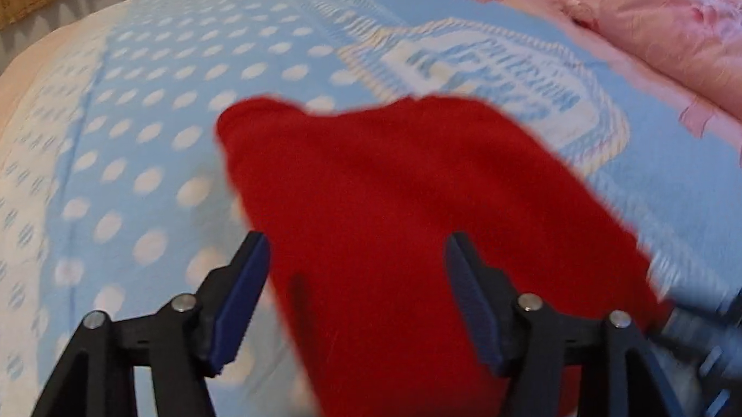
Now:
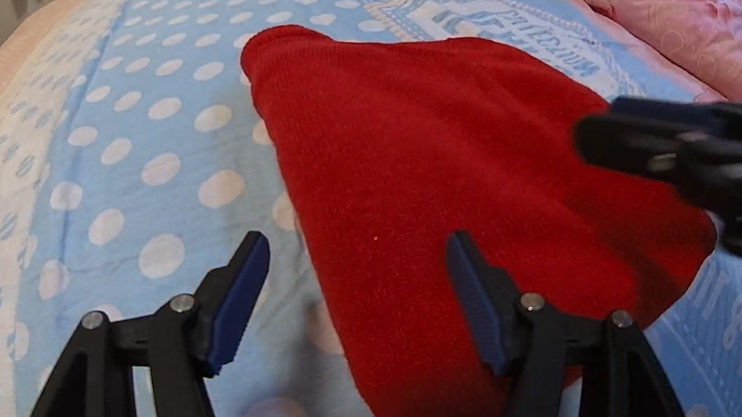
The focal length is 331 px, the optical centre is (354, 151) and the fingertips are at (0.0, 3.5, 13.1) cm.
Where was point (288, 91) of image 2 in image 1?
[261, 172]
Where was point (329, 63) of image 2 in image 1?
[299, 140]
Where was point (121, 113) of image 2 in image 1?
[109, 183]
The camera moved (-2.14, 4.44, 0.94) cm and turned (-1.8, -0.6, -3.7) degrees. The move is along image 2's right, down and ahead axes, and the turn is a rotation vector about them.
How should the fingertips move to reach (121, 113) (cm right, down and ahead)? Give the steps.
Same point in image 1: (109, 183)
Lens distortion: too large to triangulate
Depth: about 25.5 cm
Right of the camera: about -22.0 cm
Down from the camera: about -3.6 cm
From the fingertips = (right, down, depth) - fingertips = (-22.0, -3.6, 25.5) - (0.0, 3.5, 13.1) = (-22.0, -7.1, 12.4) cm
Is that point where the fingertips would close? no
